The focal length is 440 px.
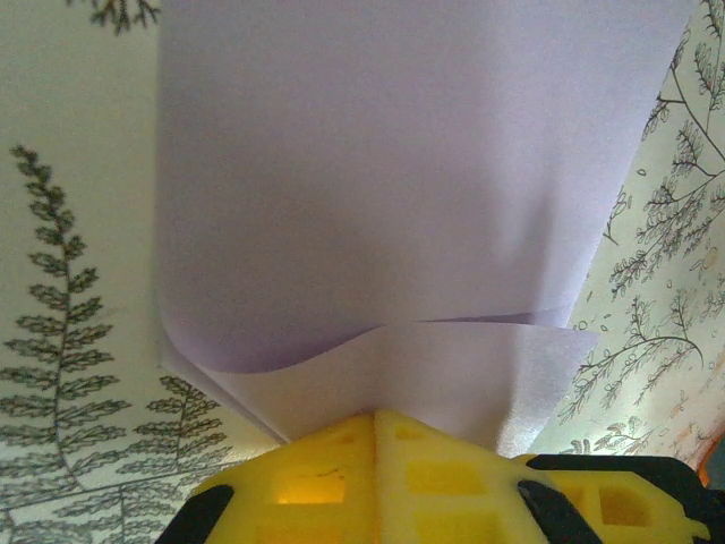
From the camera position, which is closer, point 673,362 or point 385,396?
point 385,396

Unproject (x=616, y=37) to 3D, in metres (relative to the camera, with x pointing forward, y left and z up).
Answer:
(0.089, -0.051, 0.048)

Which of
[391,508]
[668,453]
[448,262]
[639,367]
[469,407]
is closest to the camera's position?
[391,508]

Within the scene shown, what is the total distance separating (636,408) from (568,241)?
11.7cm

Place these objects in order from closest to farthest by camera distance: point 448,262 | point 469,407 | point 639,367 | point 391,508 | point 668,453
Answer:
point 391,508 → point 448,262 → point 469,407 → point 639,367 → point 668,453

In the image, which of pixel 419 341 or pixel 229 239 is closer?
pixel 229 239

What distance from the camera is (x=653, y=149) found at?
115mm

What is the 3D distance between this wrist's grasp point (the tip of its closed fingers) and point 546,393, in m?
0.06

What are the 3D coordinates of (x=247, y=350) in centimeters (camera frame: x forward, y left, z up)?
(7.1, 1.9, -1.3)

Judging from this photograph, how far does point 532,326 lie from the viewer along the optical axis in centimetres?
11.1

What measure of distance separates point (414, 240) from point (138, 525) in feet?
0.22

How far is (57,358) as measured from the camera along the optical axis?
0.06 m

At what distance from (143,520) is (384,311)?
0.175 feet

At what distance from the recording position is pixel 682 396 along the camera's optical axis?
211 millimetres

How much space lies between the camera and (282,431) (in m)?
0.08

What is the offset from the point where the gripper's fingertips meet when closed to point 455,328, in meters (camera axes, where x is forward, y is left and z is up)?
(0.001, -0.017, 0.022)

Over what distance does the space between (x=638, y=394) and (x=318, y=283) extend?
164mm

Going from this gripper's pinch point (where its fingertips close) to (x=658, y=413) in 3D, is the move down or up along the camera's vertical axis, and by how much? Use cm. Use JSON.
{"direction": "down", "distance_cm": 3.0}

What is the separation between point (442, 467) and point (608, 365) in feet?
0.35

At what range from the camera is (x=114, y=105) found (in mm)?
50

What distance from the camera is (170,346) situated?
6.4cm

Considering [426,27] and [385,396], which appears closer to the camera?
[426,27]

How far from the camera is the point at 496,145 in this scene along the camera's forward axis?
82 mm

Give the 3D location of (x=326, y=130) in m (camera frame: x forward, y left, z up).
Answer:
(0.064, 0.006, 0.021)

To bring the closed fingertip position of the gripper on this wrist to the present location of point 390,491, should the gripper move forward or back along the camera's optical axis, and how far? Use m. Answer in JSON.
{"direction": "back", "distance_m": 0.032}

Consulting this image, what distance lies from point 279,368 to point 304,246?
0.02m

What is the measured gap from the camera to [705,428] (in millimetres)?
262
